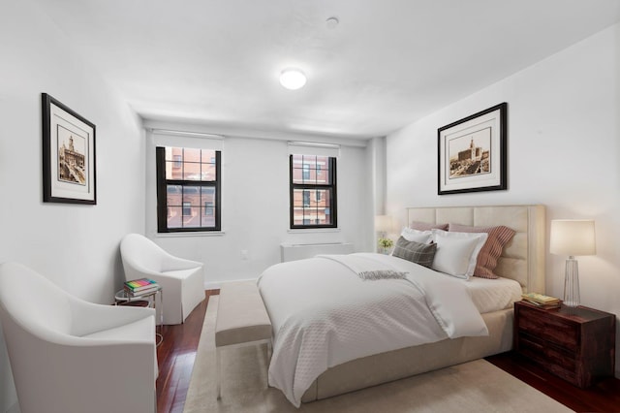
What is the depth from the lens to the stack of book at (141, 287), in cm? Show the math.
Opposite edges: (124, 291), (158, 284)
True size across the line of sight ~ 32.2 cm
Apparent size = sqrt((158 - 124)**2 + (291 - 284)**2) = 35 px
Focal length ~ 270 px
Distance from the camera = focal length * true size / apparent size = 270 * 32.2 / 35 = 248.4 cm
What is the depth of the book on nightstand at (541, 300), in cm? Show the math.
Opposite edges: (521, 296), (560, 305)
True size across the line of sight ~ 31.4 cm
Apparent size = sqrt((560 - 521)**2 + (305 - 296)**2) = 40 px
Distance from the camera = focal length * true size / apparent size = 270 * 31.4 / 40 = 211.9 cm
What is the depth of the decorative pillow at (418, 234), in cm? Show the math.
Opposite edges: (400, 233), (433, 237)
True size across the line of sight ~ 36.3 cm
Apparent size = sqrt((433 - 400)**2 + (237 - 233)**2) = 33 px
Distance from the camera = focal length * true size / apparent size = 270 * 36.3 / 33 = 297.0 cm
